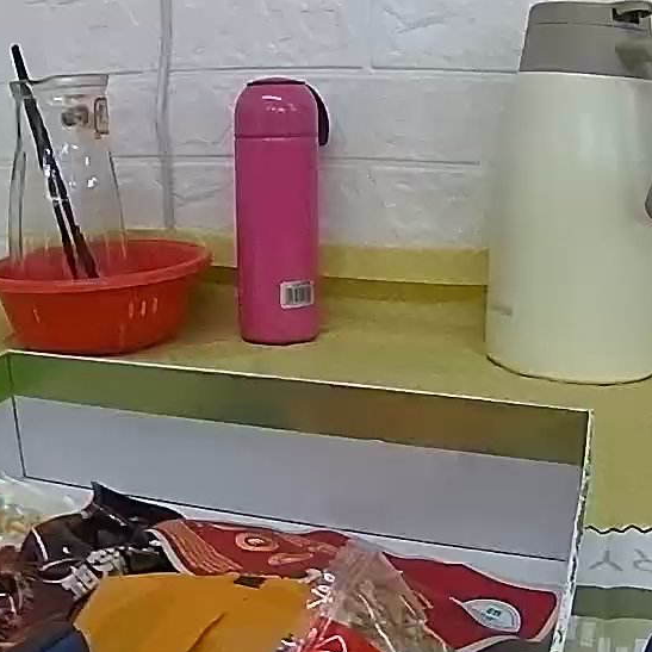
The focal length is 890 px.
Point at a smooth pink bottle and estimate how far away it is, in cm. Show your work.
Pixel: (275, 210)
Edges: (235, 212), (320, 212)
Apparent span = 320 − 235 = 85 px
True span ≈ 6.4 cm
Depth = focal length × true span ÷ apparent span = 890 × 6.4 ÷ 85 = 67.0 cm
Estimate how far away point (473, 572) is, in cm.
32.9
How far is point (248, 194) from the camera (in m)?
0.65
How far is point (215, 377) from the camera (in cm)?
38.1
